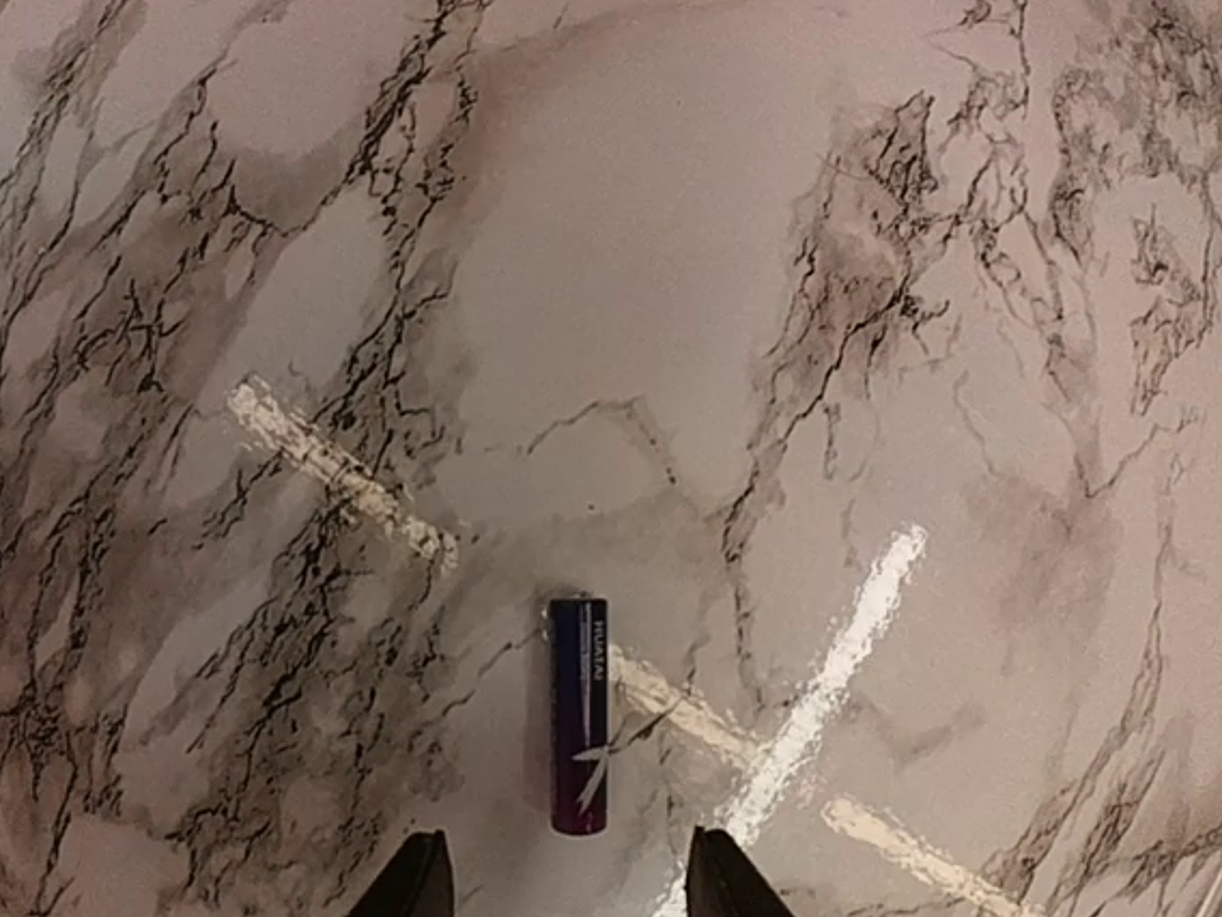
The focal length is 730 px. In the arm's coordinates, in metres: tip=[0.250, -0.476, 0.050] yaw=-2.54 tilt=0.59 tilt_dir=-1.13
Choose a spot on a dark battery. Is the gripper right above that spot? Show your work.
Dark battery: at (581, 711)
Where the gripper would land: (553, 810)
Error right in the picture: about 0.006 m
Error up in the picture: about 0.019 m
Picture right, in the arm's axes = (cos(yaw), sin(yaw)) = (cos(-2.54), sin(-2.54)) = (-0.824, -0.566)
Picture up, in the arm's axes = (-sin(yaw), cos(yaw)) = (0.566, -0.824)
Move = error right * picture right + error up * picture up = 0.006 * (-0.824, -0.566) + 0.019 * (0.566, -0.824) = (0.006, -0.019) m
Goal = tip + move = (0.250, -0.476) + (0.006, -0.019) = (0.256, -0.495) m
Distance to move = sqrt(0.006^2 + (-0.019)^2) = 0.01992 m
Lined up (within 0.02 m)? 0.01992 < 0.02, so yes
